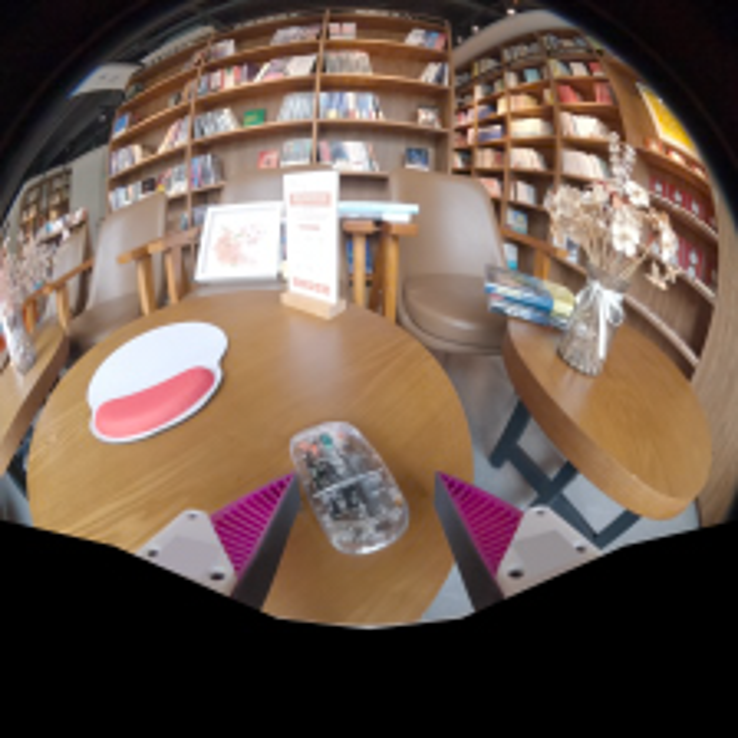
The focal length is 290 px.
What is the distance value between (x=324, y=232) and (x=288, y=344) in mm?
165

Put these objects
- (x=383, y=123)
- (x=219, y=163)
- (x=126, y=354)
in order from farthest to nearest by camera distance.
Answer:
(x=219, y=163) → (x=383, y=123) → (x=126, y=354)

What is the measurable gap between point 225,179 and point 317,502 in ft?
7.64

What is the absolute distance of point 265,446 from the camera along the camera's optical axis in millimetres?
232

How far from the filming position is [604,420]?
270 mm

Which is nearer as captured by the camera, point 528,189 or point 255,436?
point 255,436

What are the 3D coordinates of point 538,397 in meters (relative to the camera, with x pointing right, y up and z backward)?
(0.220, -0.038, -0.328)

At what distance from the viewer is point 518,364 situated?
378 mm

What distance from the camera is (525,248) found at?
96.87 inches

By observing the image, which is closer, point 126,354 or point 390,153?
point 126,354

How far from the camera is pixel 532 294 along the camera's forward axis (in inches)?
18.43

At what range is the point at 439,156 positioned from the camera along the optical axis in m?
1.63

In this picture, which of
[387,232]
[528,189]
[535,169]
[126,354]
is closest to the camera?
[126,354]

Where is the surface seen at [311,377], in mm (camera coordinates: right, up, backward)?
(-64, -10, -313)

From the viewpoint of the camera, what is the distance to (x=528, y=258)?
7.989 ft

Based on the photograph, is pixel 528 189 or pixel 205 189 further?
pixel 528 189

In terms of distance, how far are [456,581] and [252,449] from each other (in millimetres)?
631

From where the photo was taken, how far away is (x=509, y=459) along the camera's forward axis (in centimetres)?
77.6

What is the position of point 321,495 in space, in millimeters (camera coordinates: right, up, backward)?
(-31, -82, -172)

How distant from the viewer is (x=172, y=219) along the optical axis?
163.9cm

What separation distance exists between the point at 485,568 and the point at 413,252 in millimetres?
1046

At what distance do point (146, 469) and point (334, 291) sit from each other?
34.1cm

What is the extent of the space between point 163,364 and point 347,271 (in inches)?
30.01
